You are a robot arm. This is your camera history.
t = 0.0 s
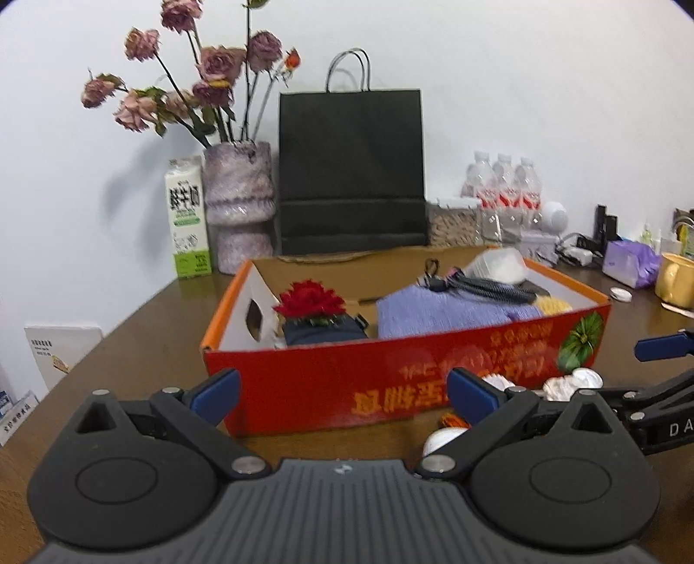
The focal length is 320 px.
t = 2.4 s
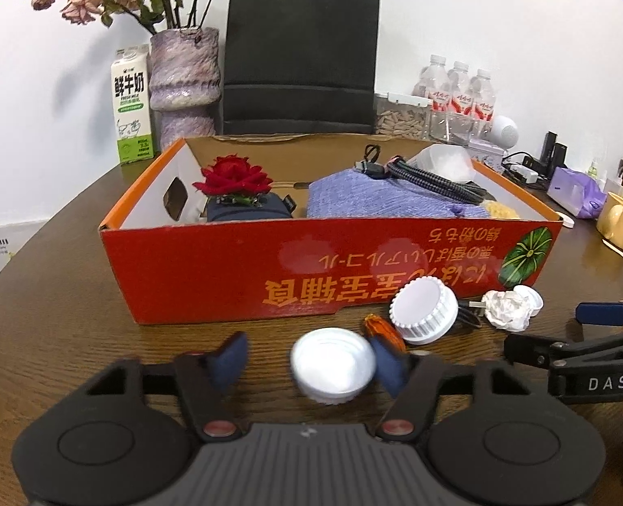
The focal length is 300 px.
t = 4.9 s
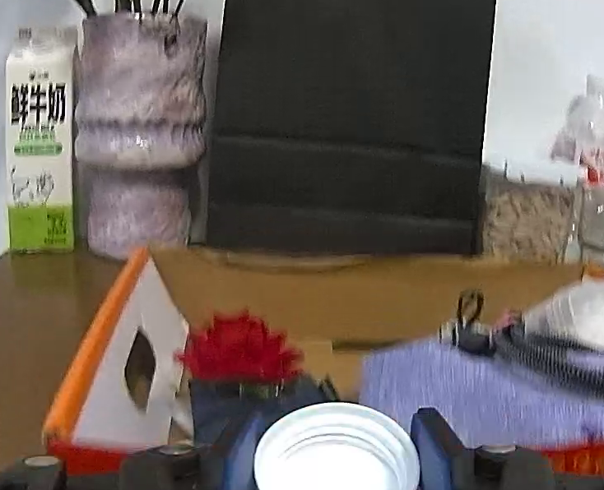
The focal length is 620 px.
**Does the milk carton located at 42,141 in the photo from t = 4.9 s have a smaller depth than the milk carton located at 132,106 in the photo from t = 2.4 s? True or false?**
false

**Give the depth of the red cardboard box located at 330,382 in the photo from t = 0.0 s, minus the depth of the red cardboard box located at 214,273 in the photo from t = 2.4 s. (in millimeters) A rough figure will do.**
35 millimeters

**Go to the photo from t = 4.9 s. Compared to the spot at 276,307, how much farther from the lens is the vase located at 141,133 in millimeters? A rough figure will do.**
approx. 131 millimeters

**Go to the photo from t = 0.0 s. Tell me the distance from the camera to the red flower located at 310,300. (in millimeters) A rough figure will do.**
approx. 265 millimeters

